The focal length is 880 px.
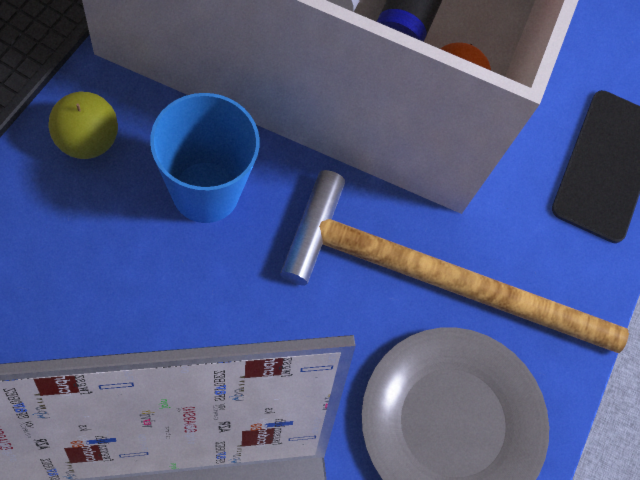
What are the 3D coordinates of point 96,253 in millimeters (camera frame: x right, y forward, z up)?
(-206, 809, -12)

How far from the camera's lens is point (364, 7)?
834 millimetres

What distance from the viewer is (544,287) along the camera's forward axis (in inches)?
33.44

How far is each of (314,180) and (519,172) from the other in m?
0.210

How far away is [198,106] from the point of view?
0.768 meters

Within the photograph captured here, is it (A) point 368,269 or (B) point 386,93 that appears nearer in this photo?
(B) point 386,93

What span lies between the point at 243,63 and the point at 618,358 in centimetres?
116.4

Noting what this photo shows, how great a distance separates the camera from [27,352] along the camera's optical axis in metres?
0.770

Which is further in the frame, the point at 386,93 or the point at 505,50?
the point at 505,50

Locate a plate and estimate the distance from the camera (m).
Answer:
(454, 410), 0.793 m

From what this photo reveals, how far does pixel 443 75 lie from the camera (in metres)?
0.678

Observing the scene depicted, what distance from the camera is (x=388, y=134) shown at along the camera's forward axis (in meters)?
0.789

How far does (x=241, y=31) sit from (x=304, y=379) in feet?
1.001

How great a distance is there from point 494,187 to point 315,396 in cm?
34.4

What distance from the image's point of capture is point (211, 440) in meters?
0.686

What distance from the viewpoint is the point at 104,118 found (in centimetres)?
80.2

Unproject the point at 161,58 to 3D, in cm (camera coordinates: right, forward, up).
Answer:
(-15.0, 83.3, 17.2)

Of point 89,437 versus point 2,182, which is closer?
point 89,437

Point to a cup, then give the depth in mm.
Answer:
(205, 153), 835 mm
